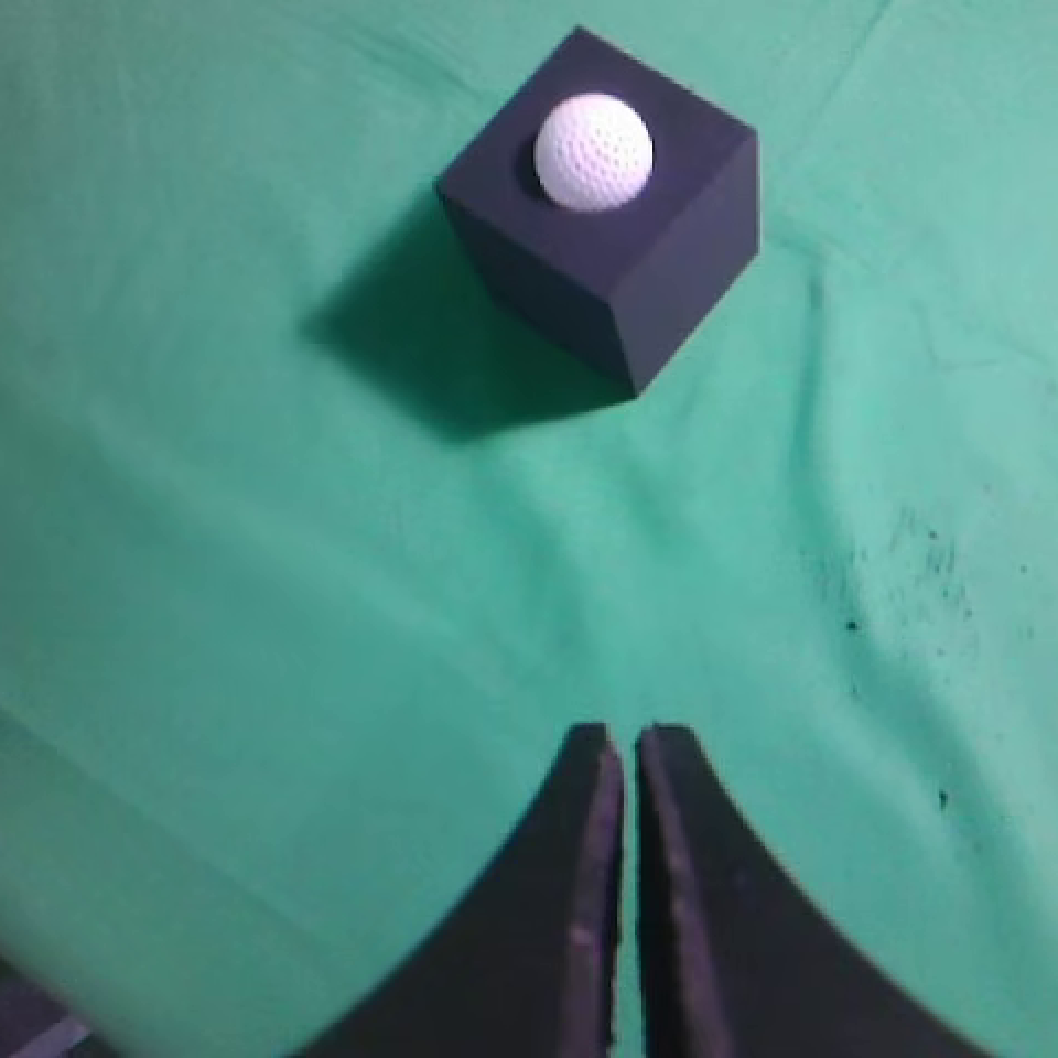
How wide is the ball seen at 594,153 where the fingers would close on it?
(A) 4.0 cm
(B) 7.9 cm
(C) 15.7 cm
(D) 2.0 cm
A
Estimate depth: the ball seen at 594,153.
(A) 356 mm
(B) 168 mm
A
